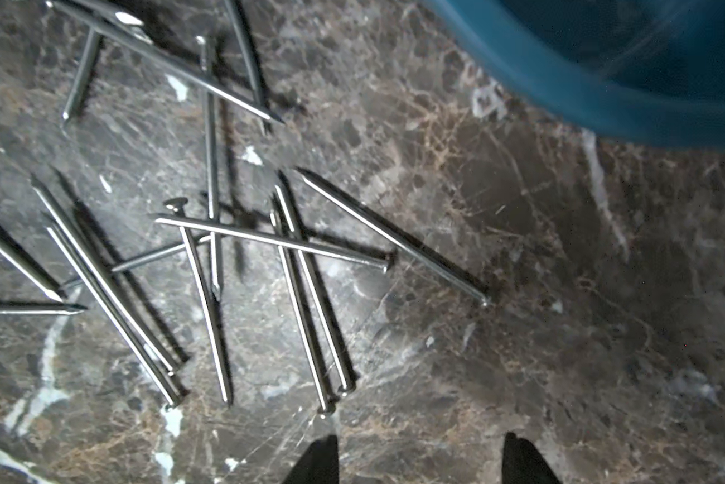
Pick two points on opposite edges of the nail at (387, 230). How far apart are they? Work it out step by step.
Physical span ≈ 7.4 cm
Edge pixels: (297, 169), (491, 301)
Apparent span = sqrt((491 - 297)^2 + (301 - 169)^2) = 235 px
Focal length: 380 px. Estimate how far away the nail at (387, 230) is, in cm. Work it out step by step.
Distance from the camera = focal length * physical span / apparent span = 380 * 7.4 / 235 = 12.0 cm
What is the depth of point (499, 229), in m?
0.12
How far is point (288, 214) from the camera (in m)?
0.12
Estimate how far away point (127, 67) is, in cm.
11.6
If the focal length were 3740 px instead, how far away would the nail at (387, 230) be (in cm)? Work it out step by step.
Distance from the camera = focal length * physical span / apparent span = 3740 * 7.4 / 235 = 117.8 cm
